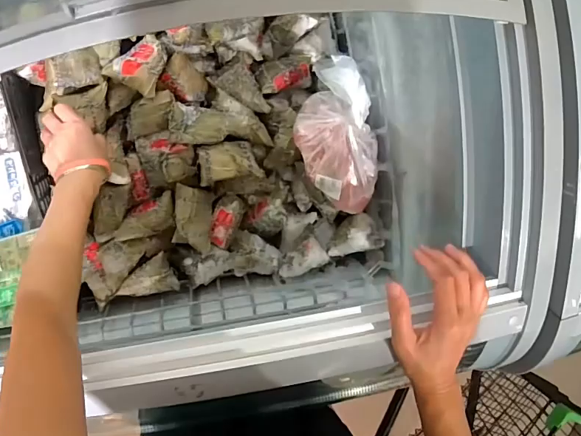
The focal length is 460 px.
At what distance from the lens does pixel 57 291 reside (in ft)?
1.076

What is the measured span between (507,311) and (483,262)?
0.266ft

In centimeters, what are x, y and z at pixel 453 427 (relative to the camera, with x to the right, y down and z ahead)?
(16.3, 18.4, 37.6)

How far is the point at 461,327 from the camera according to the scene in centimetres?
37.9

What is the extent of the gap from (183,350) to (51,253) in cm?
14.6

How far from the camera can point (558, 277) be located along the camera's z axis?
441 mm

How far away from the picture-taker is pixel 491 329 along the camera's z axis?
44.8 cm

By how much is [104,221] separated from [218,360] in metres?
0.341

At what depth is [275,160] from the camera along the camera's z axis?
2.275 ft

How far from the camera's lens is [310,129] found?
0.603 m

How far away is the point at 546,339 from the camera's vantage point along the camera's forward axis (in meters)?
0.472

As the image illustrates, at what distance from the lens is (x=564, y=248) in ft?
1.412

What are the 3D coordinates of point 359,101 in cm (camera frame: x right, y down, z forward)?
(8.6, -14.1, 53.6)

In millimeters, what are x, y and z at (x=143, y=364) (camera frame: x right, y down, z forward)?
(-130, 129, 374)

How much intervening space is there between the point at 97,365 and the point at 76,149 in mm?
262

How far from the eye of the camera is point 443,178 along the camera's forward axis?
1.735ft
